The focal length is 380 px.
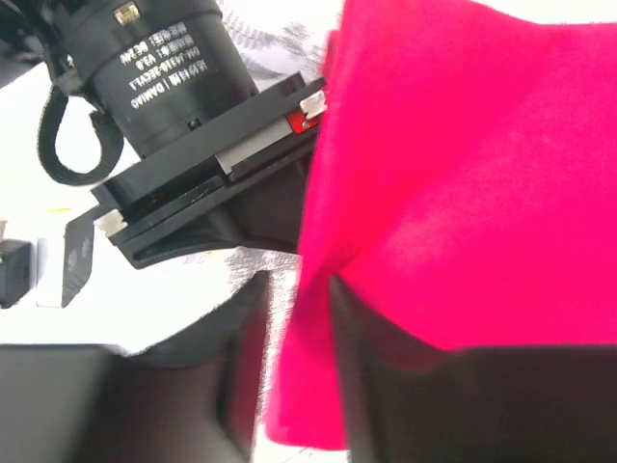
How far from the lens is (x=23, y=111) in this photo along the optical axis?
287 mm

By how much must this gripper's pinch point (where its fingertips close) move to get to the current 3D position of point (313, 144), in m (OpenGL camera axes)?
(0.006, 0.053, 0.002)

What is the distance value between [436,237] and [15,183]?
12.14 inches

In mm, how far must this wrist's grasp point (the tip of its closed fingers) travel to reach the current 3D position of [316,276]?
17

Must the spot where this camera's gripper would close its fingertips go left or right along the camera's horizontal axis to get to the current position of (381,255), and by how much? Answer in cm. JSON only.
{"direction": "right", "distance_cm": 4.0}

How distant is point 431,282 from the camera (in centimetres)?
18.3

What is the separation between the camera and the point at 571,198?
0.185m

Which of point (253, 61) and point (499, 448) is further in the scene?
point (253, 61)

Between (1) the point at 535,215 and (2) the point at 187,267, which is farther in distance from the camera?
(2) the point at 187,267

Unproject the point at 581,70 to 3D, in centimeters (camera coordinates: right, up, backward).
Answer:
(13.3, 7.8, -17.7)

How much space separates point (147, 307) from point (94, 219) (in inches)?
5.62

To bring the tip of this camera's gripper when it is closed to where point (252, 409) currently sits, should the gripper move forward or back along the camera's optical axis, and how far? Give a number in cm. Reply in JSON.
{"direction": "back", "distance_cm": 6.5}

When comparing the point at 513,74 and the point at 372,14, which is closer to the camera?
the point at 372,14

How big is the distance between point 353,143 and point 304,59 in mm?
90

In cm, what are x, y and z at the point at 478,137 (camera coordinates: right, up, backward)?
(8.7, 4.8, -18.4)

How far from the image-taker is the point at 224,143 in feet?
0.419

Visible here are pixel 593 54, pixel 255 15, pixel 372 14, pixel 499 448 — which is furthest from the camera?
pixel 255 15

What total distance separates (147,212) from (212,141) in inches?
1.49

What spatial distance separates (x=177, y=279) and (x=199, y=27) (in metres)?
0.161

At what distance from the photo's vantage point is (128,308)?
0.259 m

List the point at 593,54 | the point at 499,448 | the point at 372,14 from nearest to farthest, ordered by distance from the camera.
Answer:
the point at 499,448, the point at 372,14, the point at 593,54

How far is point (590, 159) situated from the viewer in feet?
0.602

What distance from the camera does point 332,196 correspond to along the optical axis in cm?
16.0

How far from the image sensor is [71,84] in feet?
0.448

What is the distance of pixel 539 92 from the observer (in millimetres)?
180

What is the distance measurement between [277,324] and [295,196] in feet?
0.316

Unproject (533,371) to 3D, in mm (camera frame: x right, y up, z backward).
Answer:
(20, -12, -32)
